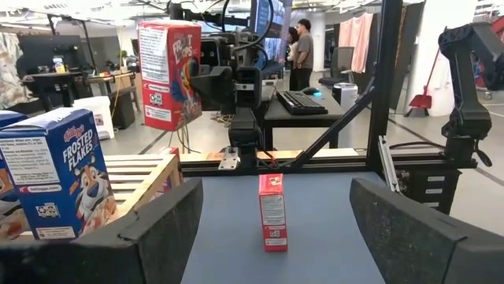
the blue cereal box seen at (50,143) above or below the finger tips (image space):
Above
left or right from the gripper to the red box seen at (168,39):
Left
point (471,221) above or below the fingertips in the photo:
Below
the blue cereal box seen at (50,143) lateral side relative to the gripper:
Left
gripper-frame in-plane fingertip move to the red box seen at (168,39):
Left: 0.10 meters / up: 0.07 meters
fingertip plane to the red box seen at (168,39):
0.20 meters
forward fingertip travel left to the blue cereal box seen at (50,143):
0.10 meters
